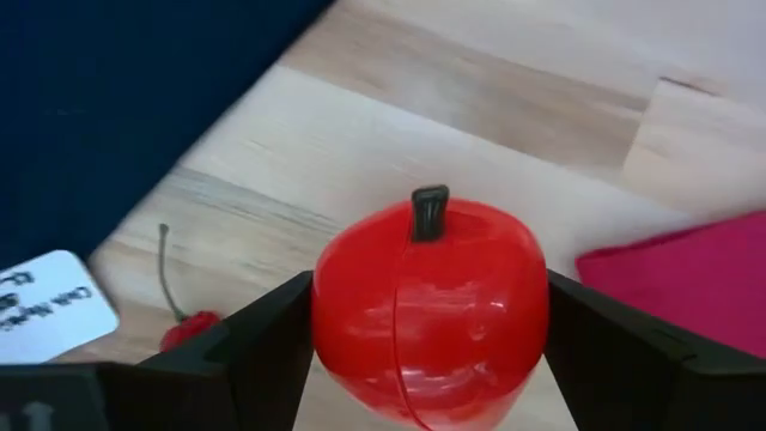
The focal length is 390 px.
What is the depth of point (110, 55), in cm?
13.0
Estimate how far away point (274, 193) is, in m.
0.137
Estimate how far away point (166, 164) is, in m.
0.136
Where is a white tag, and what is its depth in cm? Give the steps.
Position in the image: (56, 313)
Edge pixels: (27, 261), (63, 352)
Size in the image = √((63 − 27)² + (352 − 261)²) = 98 px
Actual size ≈ 3.5 cm
Depth = focal length × actual size / size in the image = 390 × 3.5 / 98 = 13.9 cm
